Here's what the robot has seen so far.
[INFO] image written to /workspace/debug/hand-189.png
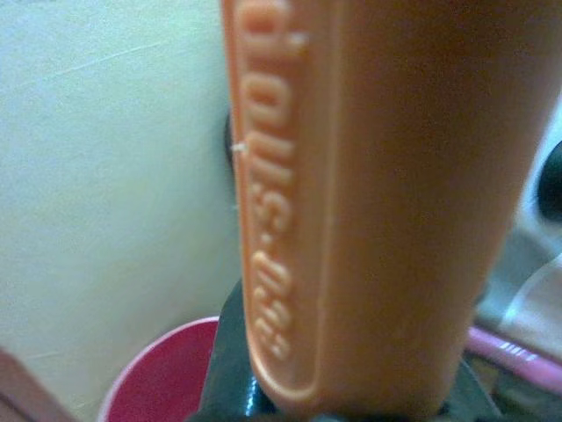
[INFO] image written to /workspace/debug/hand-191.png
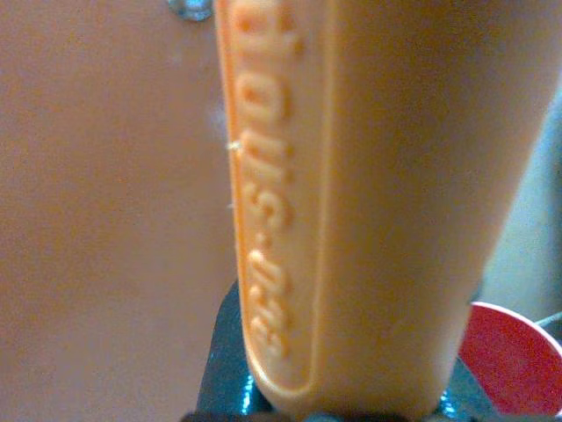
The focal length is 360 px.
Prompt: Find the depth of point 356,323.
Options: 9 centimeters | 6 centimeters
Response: 6 centimeters

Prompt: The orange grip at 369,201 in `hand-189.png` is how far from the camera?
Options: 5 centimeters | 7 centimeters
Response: 5 centimeters

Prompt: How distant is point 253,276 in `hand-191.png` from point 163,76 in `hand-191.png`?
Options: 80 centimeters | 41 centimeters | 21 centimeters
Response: 41 centimeters

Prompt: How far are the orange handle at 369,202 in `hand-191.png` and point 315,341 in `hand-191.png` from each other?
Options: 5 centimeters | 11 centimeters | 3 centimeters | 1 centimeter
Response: 3 centimeters

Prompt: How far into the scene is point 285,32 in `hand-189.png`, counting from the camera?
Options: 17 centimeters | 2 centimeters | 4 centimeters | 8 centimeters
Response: 4 centimeters

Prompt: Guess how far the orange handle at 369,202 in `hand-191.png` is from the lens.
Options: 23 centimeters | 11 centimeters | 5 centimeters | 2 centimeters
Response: 5 centimeters

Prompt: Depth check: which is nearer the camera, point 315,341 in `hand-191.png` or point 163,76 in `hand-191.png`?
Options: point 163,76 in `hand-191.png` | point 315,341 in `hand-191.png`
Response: point 315,341 in `hand-191.png`

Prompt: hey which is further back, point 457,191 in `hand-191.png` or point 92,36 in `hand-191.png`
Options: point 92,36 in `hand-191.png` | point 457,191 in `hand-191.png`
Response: point 92,36 in `hand-191.png`

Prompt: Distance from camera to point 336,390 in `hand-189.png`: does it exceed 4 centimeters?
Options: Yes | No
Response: Yes

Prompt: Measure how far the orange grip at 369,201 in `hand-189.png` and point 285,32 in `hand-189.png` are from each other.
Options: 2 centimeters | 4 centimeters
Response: 2 centimeters

